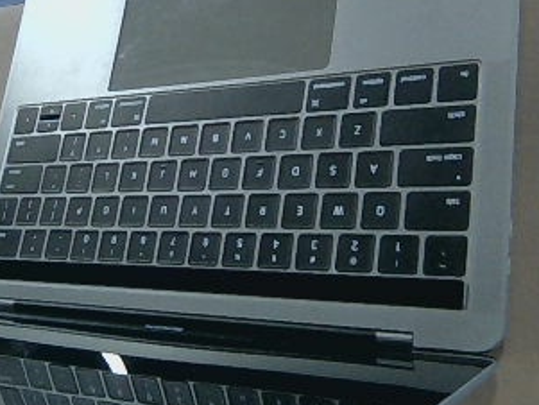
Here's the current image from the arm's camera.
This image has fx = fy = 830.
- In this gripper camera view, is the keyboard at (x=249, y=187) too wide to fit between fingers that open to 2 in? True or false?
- True
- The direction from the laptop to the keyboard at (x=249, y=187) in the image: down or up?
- Up
